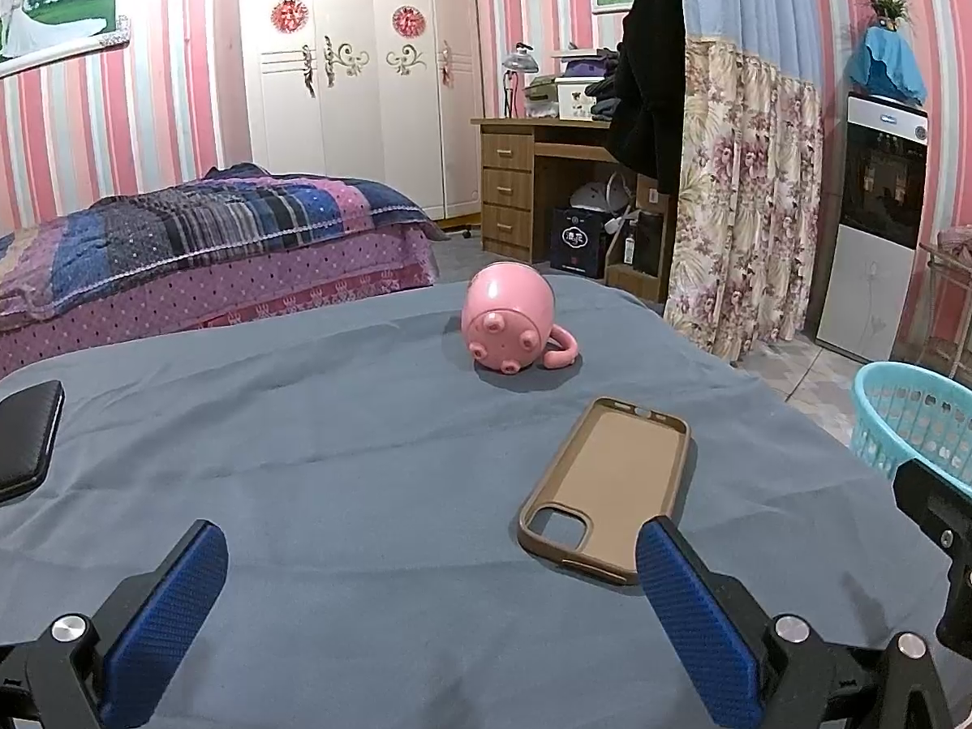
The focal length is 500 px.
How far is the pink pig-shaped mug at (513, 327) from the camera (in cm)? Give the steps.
True size ≈ 8.9 cm
Opposite edges: (486, 267), (530, 364)
Size in pixels = √((530 - 486)² + (364 - 267)²) = 107 px
Distance = focal length · true size / size in pixels = 500 · 8.9 / 107 = 41.6 cm
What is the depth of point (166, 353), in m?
0.45
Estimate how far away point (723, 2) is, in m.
0.77
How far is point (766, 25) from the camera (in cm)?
86.5
